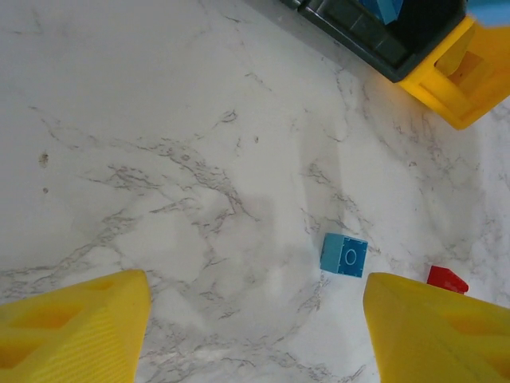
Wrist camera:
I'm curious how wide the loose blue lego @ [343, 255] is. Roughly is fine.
4 cm
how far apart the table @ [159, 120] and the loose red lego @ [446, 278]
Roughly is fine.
34 cm
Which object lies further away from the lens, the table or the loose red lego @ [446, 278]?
The loose red lego
